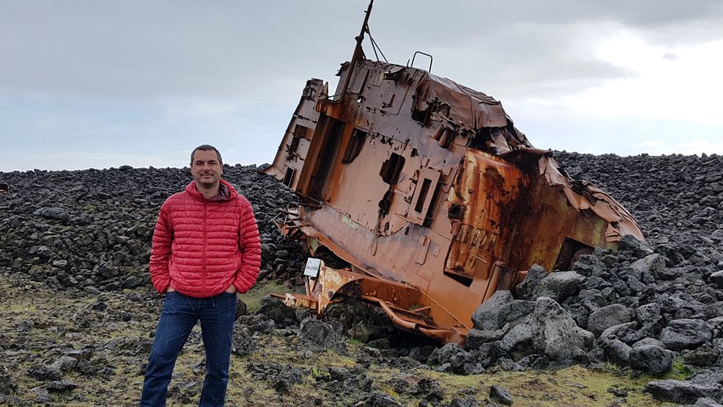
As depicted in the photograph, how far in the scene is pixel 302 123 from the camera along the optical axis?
417 inches

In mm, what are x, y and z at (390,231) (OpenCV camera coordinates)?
(352, 332, 8116)

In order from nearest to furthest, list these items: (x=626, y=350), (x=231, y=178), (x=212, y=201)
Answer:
(x=212, y=201) < (x=626, y=350) < (x=231, y=178)

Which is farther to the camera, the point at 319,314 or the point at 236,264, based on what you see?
the point at 319,314

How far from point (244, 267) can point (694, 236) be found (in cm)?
1027

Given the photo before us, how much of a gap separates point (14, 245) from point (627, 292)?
31.2 ft

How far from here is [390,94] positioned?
9012 millimetres

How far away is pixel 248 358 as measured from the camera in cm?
546

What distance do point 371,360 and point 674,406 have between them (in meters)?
2.51

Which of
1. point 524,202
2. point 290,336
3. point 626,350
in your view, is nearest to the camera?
point 626,350

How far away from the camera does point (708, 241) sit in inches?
440

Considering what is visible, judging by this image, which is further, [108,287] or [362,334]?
[108,287]

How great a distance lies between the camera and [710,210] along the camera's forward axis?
1392 cm

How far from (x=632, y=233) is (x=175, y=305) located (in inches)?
226

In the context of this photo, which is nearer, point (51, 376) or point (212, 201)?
point (212, 201)

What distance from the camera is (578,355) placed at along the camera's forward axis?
563 cm

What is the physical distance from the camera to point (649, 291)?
6.54m

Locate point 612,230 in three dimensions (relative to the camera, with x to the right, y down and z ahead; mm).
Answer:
(2786, 300, 7530)

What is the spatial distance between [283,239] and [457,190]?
5422 millimetres

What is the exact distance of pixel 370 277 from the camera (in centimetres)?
708

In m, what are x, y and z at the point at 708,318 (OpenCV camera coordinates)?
(3.09, 1.02, 6.01)

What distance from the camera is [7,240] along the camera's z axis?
37.6 ft

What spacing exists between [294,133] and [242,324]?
4363 mm
